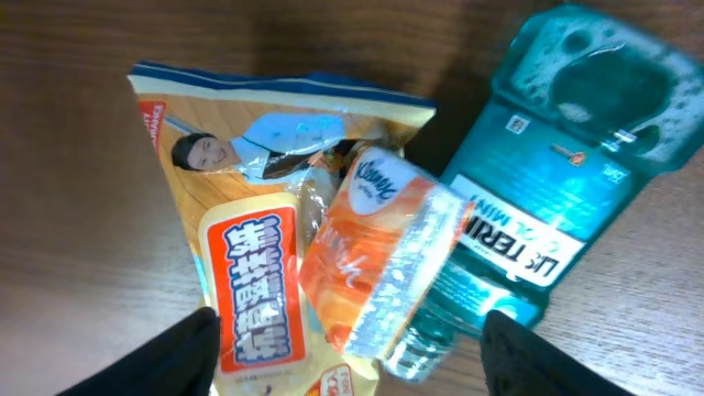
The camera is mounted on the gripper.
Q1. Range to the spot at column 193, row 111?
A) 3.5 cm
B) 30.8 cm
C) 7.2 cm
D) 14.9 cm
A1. D

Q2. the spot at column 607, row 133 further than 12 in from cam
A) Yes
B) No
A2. B

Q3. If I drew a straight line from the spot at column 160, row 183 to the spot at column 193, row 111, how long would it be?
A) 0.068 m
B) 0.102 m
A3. B

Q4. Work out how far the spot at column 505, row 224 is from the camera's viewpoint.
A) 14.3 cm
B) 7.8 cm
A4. A

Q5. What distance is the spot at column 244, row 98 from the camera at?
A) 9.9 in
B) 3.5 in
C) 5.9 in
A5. C

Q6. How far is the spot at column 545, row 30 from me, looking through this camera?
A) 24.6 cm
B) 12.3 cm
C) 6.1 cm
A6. B

